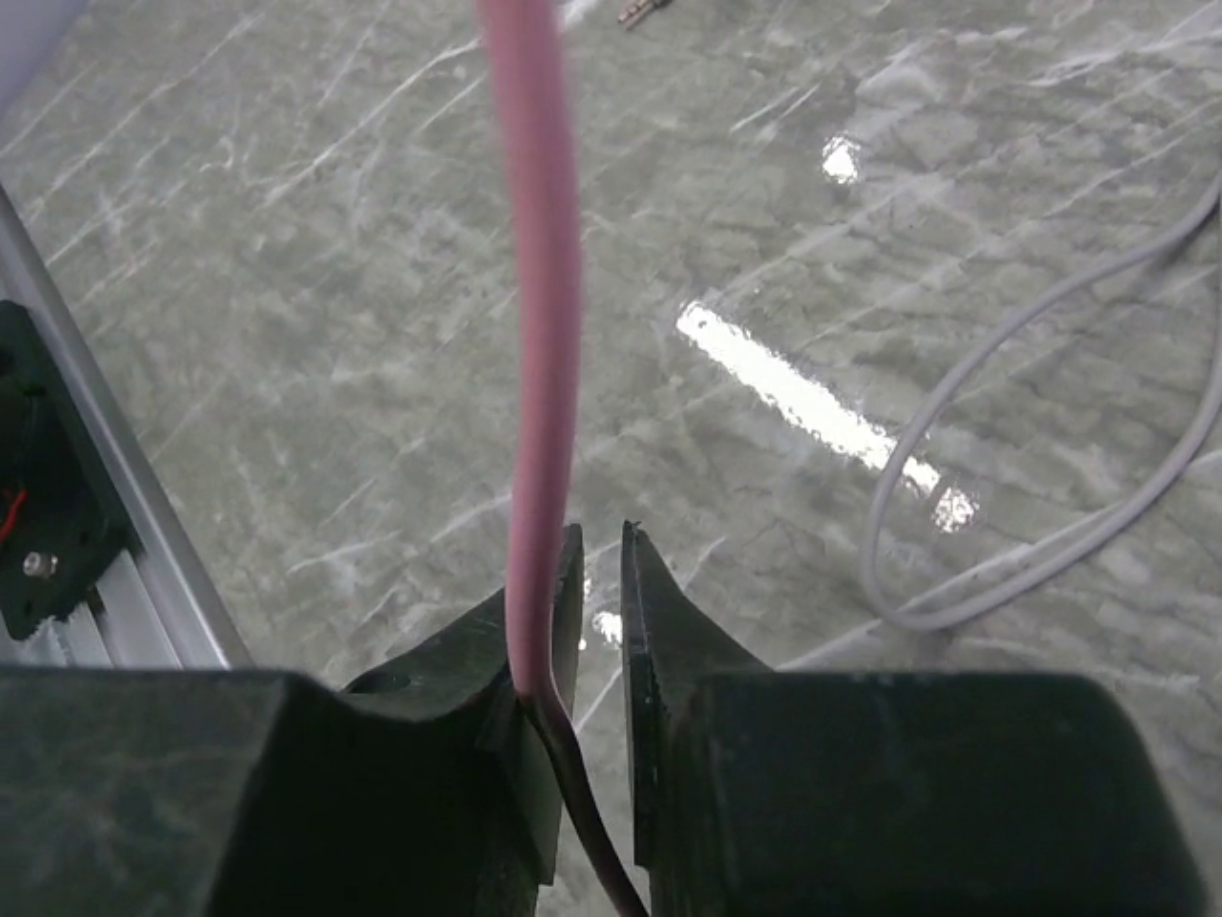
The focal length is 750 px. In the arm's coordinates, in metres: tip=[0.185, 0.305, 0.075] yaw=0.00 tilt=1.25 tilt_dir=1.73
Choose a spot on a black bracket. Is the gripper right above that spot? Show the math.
Black bracket: at (69, 526)
Spot straight below the gripper: (713, 594)
Offset right in the image ≈ -0.288 m
Offset up in the image ≈ 0.044 m
Image right, in the arm's axes = (cos(yaw), sin(yaw)) = (cos(0.00), sin(0.00)) = (1.000, 0.000)
Image up, in the arm's axes = (-sin(yaw), cos(yaw)) = (0.000, 1.000)
Move = offset right * image right + offset up * image up = -0.288 * (1.000, 0.000) + 0.044 * (0.000, 1.000) = (-0.288, 0.044) m
New position = tip + move = (0.185, 0.305) + (-0.288, 0.044) = (-0.103, 0.349) m
Length of the move = sqrt((-0.288)^2 + 0.044^2) = 0.291 m
Lined up (within 0.02 m)? 0.291 >= 0.02, so no
